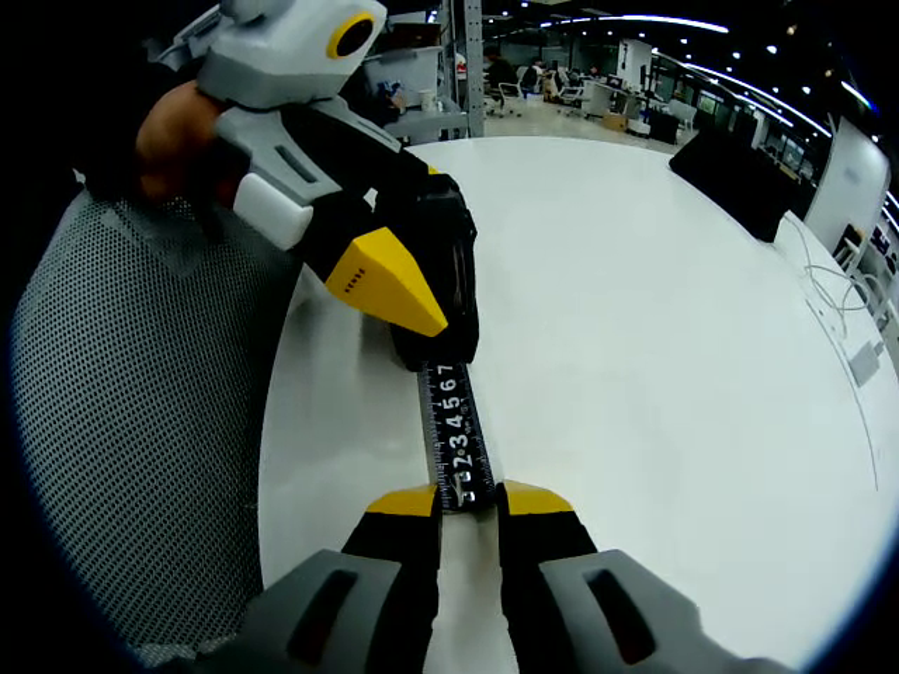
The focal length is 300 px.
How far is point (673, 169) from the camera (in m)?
0.35
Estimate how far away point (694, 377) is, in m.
0.14
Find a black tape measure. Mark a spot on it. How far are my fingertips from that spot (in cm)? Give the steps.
Where the fingertips would meet: pixel (469, 481), depth ≈ 12.5 cm
Black tape measure: pixel (454, 438), depth ≈ 12.7 cm
Ahead = object depth − fingertip depth = 12.7 − 12.5 = 0.2 cm
Right of the fingertips ≈ -0.7 cm
Down from the fingertips ≈ -2.0 cm
Straight-line distance = √(ahead² + right² + down²) = √(0.2² + (-0.7)² + (-2.0)²) = 2.1 cm
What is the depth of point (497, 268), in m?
0.21
